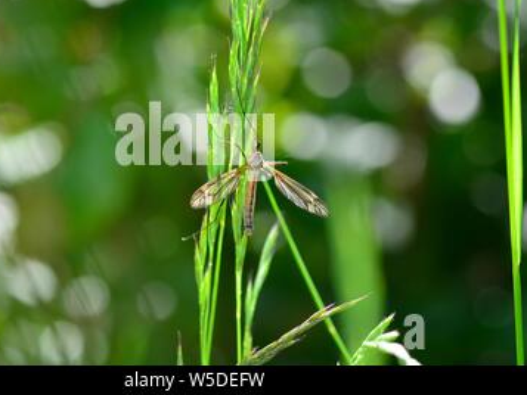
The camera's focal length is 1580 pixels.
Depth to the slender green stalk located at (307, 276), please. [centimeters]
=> 44.1 centimeters
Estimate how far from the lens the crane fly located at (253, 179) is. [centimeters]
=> 43.9 centimeters
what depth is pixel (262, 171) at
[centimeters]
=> 44.2 centimeters
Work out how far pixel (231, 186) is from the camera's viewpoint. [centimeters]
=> 43.4 centimeters
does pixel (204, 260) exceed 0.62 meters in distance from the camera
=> no
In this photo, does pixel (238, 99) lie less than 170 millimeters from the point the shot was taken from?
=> no
